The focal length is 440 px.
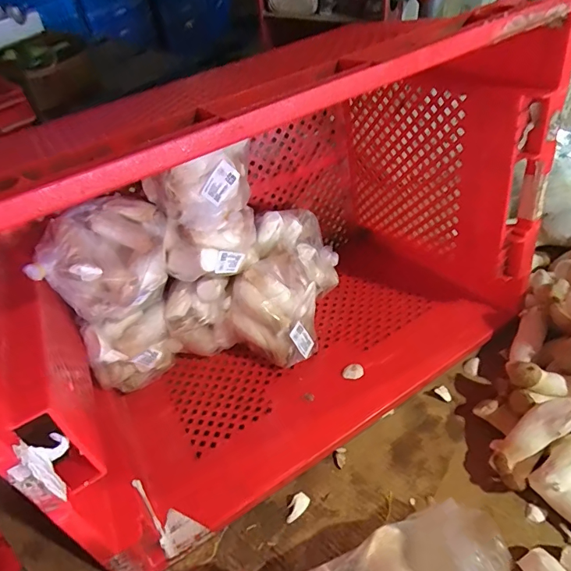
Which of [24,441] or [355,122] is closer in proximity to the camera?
[24,441]

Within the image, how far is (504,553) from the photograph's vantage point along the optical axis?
37.4 cm

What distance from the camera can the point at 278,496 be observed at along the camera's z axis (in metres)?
0.52

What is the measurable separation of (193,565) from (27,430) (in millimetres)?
261

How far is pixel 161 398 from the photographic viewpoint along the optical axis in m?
0.63

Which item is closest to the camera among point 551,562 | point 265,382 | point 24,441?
point 24,441

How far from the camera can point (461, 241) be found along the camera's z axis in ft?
2.06

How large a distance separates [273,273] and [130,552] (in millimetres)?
360

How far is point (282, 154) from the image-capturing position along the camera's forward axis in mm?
669

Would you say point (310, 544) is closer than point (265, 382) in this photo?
Yes

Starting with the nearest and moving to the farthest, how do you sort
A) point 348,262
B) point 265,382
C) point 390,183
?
point 265,382 → point 390,183 → point 348,262

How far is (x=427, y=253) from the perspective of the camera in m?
0.70

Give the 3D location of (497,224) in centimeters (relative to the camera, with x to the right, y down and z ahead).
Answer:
(27.3, -7.9, 56.3)

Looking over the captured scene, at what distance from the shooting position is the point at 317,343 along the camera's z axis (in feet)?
2.16

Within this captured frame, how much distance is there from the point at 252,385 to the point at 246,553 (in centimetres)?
20.9

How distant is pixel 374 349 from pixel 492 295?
0.18 m

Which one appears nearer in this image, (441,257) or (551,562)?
(551,562)

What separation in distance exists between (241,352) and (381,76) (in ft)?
1.49

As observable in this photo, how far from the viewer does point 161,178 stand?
50.6 cm

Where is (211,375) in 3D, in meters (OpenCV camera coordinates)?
(-0.110, 0.134, 0.649)

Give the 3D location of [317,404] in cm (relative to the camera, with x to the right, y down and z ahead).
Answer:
(4.2, 15.9, 58.6)

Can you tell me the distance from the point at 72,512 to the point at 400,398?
1.298ft

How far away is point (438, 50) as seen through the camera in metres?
0.35
